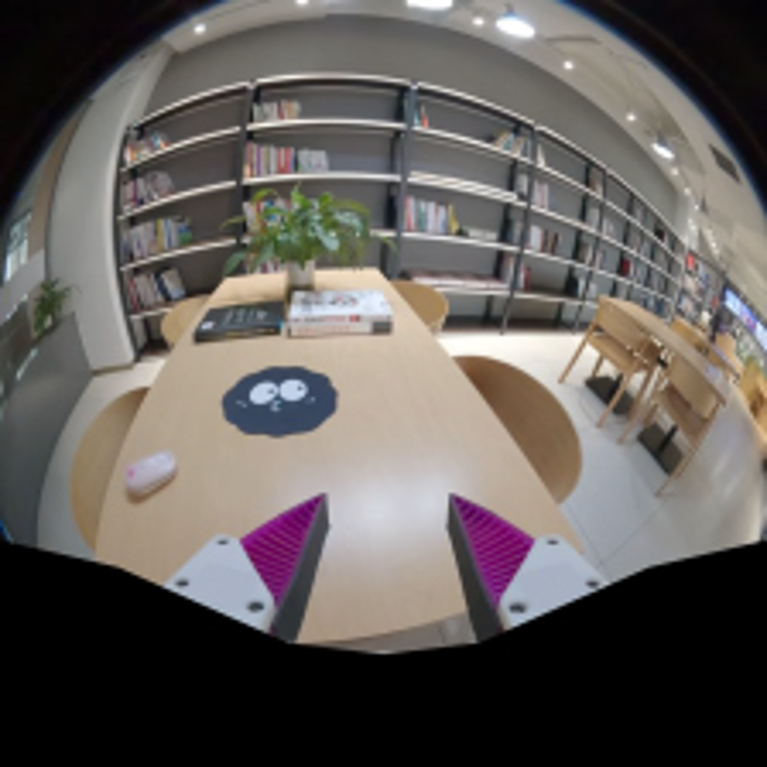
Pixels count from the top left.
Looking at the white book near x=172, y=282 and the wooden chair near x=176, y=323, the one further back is the white book.
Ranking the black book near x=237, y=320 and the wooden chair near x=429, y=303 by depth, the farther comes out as the wooden chair.
